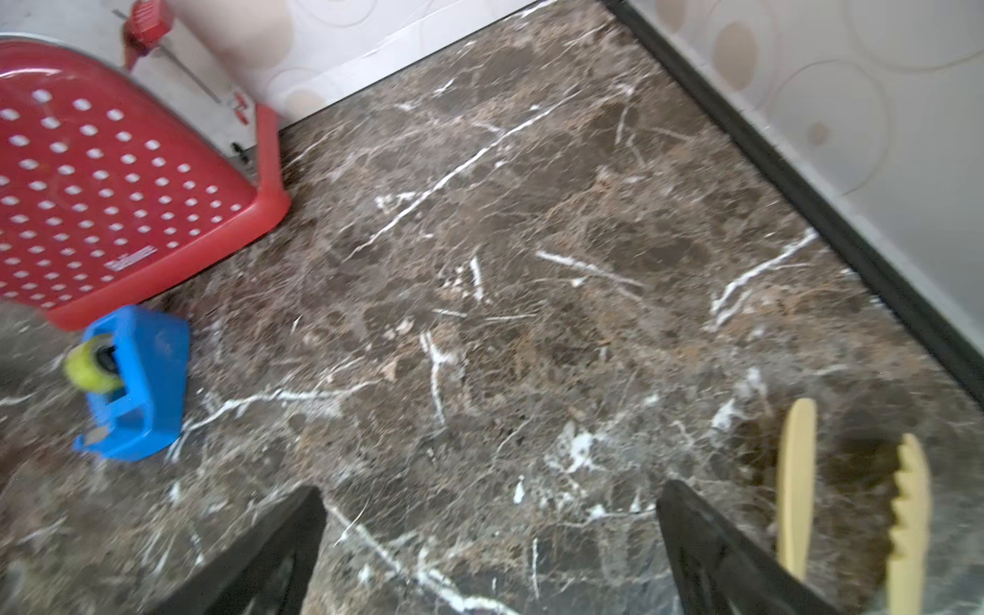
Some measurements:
**From fingertips to the tape near x=133, y=384, what's the distance? (in cm)**
35.3

**which way to nudge the arm for the red polka-dot toaster near x=107, y=202, left or right**
left

**How much reach is still needed along the approach axis to get level with the red polka-dot toaster near x=107, y=202? (in cm)**
21.7

**wrist view, how much up or down to line the jaws with the red polka-dot toaster near x=107, y=202? (in cm) Use signs: + is up.**
3.4

